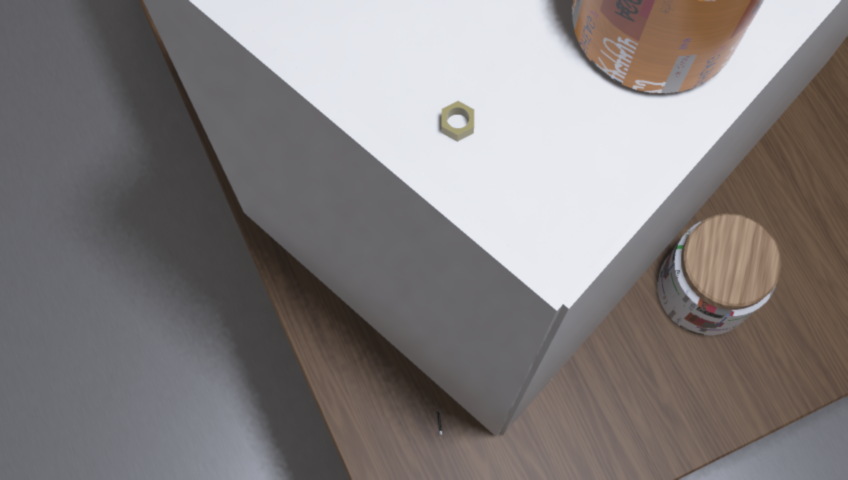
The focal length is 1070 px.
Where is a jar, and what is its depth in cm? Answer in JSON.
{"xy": [719, 274], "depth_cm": 85.8}
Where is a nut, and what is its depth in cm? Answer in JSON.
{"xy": [461, 111], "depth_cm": 52.6}
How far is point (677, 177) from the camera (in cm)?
52.0
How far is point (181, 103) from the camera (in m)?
1.68
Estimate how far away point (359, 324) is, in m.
0.94
